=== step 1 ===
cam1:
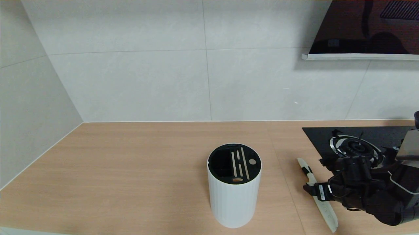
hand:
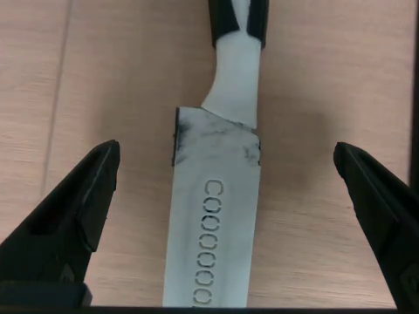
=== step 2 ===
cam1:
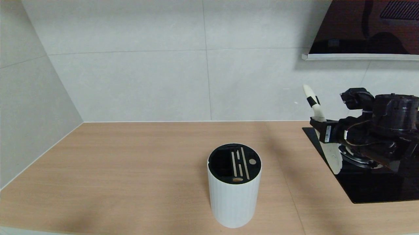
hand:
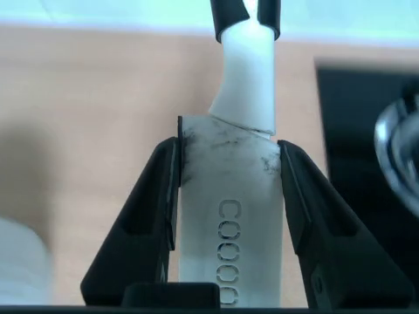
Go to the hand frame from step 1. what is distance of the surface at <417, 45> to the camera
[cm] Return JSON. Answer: {"value_cm": 17.1}
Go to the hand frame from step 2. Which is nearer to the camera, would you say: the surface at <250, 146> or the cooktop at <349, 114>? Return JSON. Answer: {"value": "surface at <250, 146>"}
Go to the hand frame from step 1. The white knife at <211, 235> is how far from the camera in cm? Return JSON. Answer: {"value_cm": 14.4}
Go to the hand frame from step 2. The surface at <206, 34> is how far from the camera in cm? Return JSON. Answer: {"value_cm": 54.1}
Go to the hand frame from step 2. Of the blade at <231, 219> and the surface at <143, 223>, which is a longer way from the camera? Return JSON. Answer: {"value": "blade at <231, 219>"}
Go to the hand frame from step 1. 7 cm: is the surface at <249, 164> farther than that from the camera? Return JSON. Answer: {"value": true}
